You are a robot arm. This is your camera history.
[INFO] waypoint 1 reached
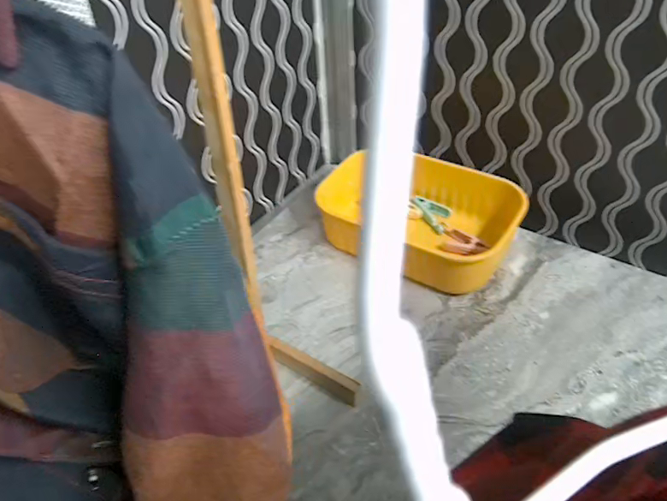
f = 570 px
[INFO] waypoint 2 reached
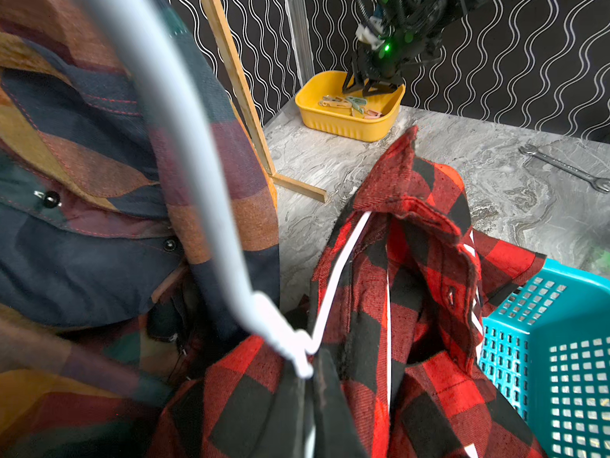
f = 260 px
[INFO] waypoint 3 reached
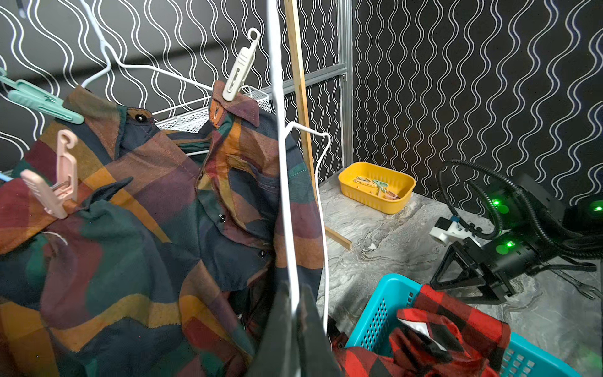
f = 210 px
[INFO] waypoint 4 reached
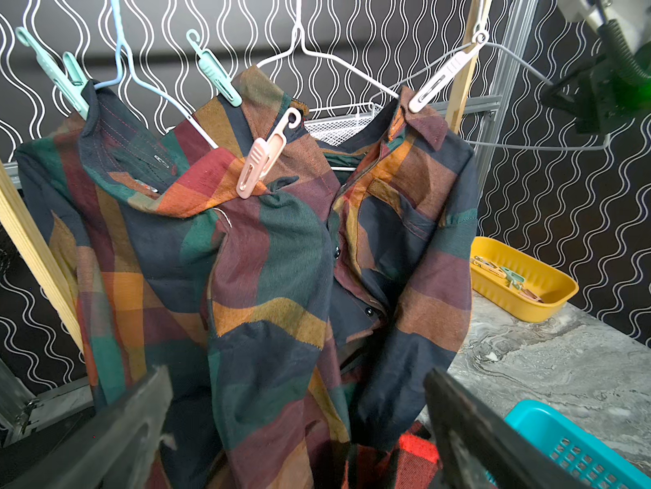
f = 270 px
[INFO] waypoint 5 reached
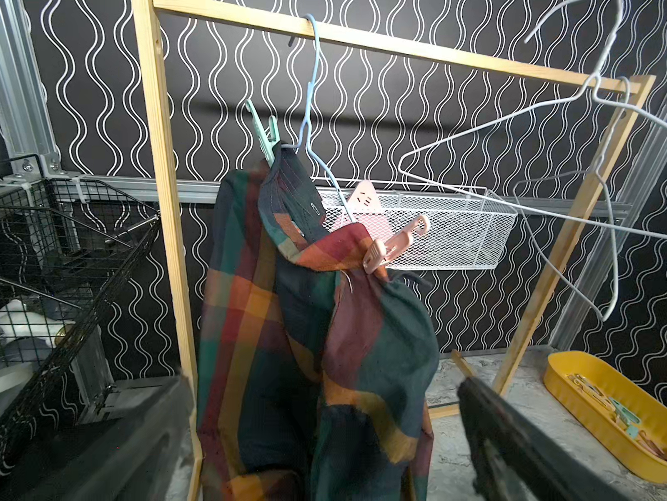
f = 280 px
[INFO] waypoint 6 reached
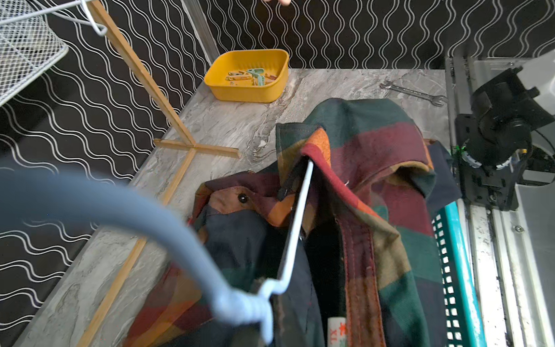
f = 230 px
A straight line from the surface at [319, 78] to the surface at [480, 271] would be 53.4 cm long.
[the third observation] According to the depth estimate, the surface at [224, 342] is 31.0 cm from the camera.
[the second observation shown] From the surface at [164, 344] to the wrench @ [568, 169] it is 71.2 cm.
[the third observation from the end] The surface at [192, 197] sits 20.7 cm from the camera.
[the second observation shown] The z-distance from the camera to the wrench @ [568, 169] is 45.9 cm.
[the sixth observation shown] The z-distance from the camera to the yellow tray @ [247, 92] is 63.3 cm.
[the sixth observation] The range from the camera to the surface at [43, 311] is 44.7 cm.
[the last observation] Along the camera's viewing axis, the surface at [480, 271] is 35.0 cm out.
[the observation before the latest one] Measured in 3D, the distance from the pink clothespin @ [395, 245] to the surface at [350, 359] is 9.5 cm.
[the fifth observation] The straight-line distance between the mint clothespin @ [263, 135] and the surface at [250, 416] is 40.3 cm.
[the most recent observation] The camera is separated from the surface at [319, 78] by 66.2 cm.
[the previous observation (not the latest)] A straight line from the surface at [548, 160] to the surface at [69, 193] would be 91.6 cm long.
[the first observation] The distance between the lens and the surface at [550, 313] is 66.4 cm.
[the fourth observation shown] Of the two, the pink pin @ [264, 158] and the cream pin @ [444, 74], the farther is the cream pin.
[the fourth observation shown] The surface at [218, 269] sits 20.5 cm from the camera.
